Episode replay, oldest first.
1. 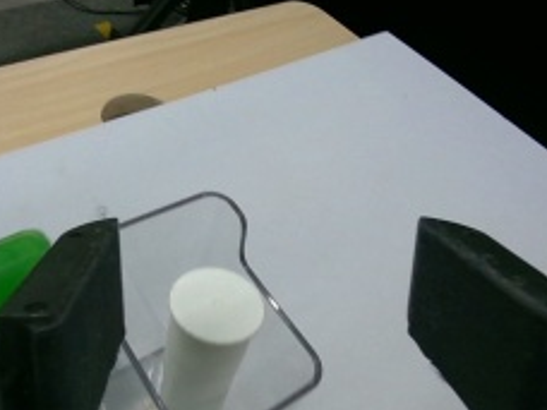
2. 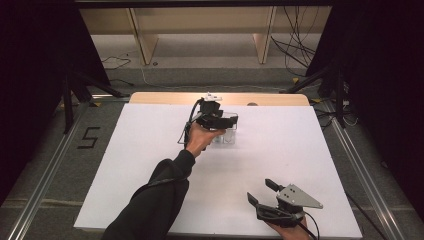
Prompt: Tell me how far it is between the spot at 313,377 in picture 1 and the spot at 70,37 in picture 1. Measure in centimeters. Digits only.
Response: 160.7

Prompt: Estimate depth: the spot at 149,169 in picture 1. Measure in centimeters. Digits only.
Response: 29.6

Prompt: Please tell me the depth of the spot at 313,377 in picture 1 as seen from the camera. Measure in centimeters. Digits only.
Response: 14.3

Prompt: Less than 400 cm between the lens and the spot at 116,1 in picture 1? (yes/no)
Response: Yes.

